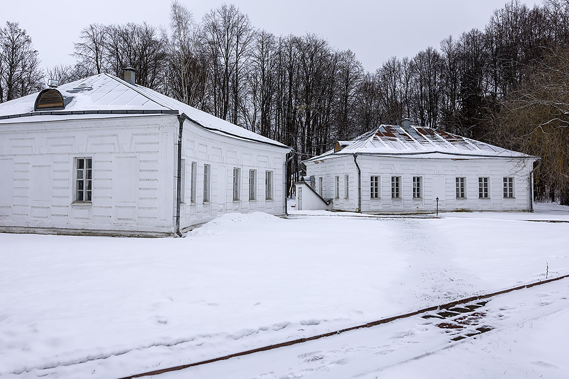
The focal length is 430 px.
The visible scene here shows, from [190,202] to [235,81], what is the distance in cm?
2146

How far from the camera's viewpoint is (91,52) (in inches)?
1185

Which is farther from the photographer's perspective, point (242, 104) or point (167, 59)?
point (242, 104)

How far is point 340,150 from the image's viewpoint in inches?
1064

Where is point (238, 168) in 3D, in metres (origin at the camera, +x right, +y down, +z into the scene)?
(-1.92, -0.88, 17.39)

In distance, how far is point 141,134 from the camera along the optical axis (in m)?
12.3

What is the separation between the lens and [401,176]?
987 inches

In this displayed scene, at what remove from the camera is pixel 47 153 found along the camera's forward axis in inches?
507

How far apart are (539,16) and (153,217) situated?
33.5 meters

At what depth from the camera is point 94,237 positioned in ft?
39.7

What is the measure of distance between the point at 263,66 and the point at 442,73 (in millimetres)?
16163

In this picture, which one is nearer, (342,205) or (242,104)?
(342,205)

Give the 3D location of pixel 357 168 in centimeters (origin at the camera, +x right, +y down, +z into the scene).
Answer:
(406, -122, 2422)

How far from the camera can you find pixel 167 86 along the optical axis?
1136 inches

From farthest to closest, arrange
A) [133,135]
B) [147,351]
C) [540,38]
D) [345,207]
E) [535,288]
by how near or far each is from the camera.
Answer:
[540,38] > [345,207] > [133,135] > [535,288] > [147,351]

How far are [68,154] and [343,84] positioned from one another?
28.1 m

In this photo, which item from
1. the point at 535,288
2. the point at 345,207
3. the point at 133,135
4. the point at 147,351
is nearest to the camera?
the point at 147,351

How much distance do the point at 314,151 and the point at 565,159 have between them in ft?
61.2

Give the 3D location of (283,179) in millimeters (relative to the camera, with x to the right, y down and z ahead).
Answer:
(-58, -483, 20350)

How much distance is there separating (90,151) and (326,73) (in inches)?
1089

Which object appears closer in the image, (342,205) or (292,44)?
(342,205)

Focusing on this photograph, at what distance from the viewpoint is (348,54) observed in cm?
3797

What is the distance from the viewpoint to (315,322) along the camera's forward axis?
541 centimetres
